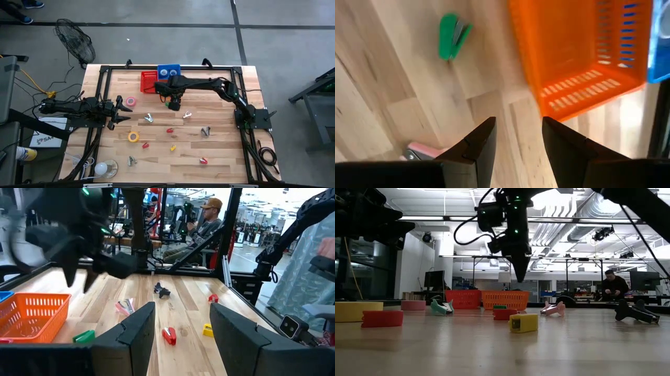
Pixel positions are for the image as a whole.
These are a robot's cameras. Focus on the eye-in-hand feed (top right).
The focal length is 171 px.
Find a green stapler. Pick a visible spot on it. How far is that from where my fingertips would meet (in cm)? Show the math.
Where the fingertips would meet: at (521, 123), depth ≈ 10.9 cm
Green stapler: at (452, 35), depth ≈ 14.1 cm
Forward = object depth - fingertip depth = 14.1 - 10.9 = 3.2 cm
Right of the fingertips ≈ -5.4 cm
Down from the fingertips ≈ -6.7 cm
Distance = √(forward² + right² + down²) = √(3.2² + (-5.4)² + (-6.7)²) = 9.2 cm
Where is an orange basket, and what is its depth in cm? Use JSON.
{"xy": [581, 57], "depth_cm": 19.7}
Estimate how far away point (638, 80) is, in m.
0.163
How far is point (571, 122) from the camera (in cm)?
23.2
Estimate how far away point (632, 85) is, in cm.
16.2
